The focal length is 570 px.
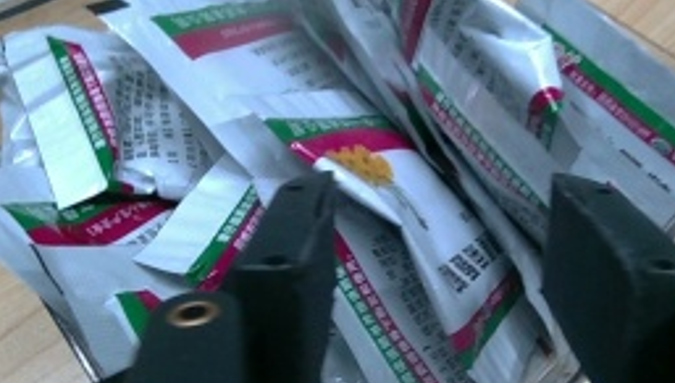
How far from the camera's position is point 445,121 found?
133 millimetres

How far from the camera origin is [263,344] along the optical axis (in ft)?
0.24

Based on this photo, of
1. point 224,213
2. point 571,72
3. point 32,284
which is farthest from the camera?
point 571,72

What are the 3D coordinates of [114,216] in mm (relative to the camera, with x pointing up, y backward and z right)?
(-5, -127, -48)

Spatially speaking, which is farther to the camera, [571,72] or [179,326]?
[571,72]

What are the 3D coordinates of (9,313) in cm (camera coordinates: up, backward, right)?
(-4.2, -20.7, -11.3)

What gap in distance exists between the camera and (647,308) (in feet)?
0.22

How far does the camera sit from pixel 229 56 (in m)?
0.14

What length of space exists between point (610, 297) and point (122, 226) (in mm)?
98

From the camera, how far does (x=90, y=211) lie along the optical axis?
4.88 inches

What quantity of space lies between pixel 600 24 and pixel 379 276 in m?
0.08

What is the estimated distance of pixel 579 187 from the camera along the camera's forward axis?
0.291ft

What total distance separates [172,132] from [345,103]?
0.145 feet

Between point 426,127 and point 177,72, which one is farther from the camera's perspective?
point 426,127

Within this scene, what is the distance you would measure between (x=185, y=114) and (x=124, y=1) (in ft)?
0.10

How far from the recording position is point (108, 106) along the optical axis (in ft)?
0.45

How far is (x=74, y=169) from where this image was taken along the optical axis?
0.410ft

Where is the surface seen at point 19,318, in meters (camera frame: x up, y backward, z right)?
(-0.044, -0.206, -0.109)

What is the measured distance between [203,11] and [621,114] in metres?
0.11

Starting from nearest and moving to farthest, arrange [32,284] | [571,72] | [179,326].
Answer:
[179,326] < [32,284] < [571,72]

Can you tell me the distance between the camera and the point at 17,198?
10.9 cm

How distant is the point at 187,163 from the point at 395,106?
54 mm

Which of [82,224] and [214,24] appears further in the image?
[214,24]
